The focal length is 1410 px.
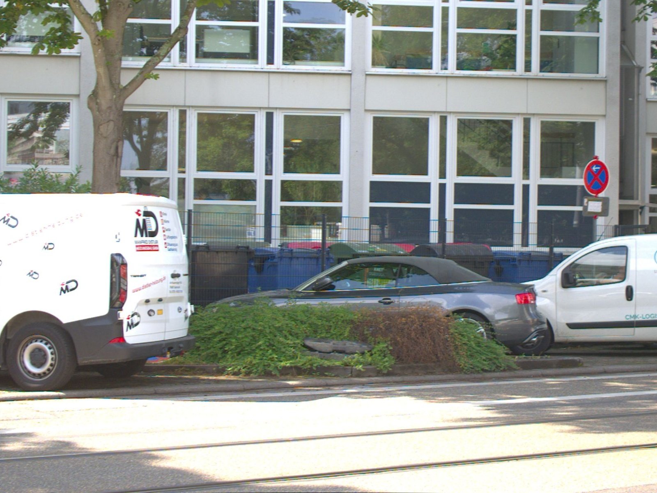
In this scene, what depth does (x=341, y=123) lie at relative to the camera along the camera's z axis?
103 ft

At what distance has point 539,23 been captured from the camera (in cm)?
3435

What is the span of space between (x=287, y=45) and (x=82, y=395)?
17.1 m

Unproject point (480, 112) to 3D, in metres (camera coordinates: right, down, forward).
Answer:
(3.21, -2.81, 29.73)

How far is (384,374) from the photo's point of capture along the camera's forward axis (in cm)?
1530

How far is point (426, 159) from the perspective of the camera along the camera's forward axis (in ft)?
112

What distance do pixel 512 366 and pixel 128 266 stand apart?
5130mm

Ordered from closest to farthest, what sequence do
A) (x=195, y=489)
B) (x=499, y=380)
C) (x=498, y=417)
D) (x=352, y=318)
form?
(x=195, y=489) → (x=498, y=417) → (x=499, y=380) → (x=352, y=318)

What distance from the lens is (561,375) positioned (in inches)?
615

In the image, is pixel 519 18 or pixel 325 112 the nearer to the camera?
pixel 325 112

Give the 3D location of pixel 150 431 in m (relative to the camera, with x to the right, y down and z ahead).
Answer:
(-1.30, 1.35, 10.32)

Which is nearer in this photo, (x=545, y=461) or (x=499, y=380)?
(x=545, y=461)

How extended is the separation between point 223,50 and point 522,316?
1350 cm

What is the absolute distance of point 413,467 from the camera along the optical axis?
8.79 m

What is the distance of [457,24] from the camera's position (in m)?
34.2

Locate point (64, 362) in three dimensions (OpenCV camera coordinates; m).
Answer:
(-2.55, 1.11, 13.53)

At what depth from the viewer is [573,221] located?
30028mm

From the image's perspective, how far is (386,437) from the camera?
9.94 metres

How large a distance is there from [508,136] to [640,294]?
1534 cm

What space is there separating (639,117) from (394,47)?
633 cm

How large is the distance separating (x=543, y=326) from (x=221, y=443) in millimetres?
8898

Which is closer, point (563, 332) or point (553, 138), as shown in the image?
point (563, 332)

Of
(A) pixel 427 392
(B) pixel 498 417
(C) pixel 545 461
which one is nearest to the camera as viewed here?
(C) pixel 545 461
